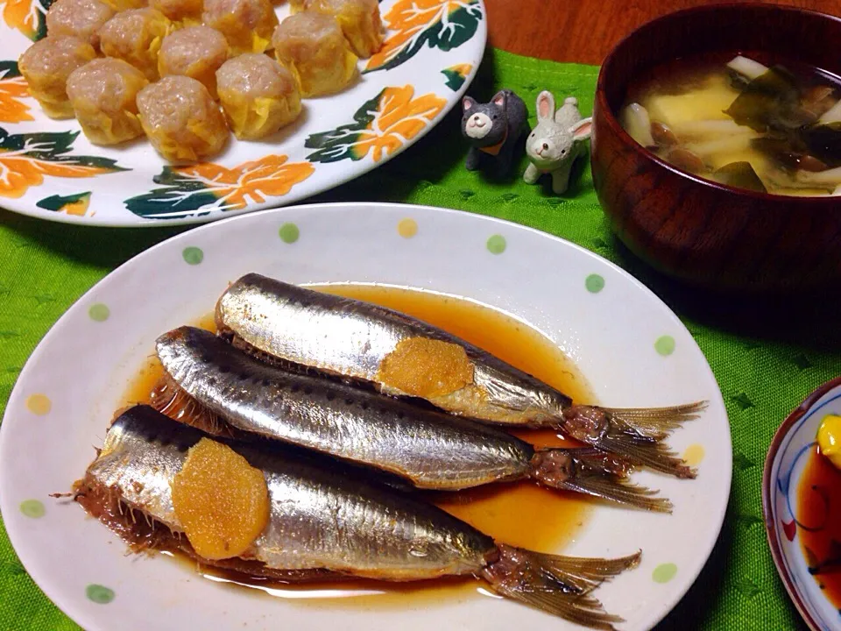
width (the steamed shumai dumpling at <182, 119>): 1.5 in
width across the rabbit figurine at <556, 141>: 0.9 in
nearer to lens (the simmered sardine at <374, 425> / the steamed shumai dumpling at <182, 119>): The simmered sardine
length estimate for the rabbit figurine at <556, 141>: 1.4 in
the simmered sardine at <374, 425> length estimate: 6.2 in
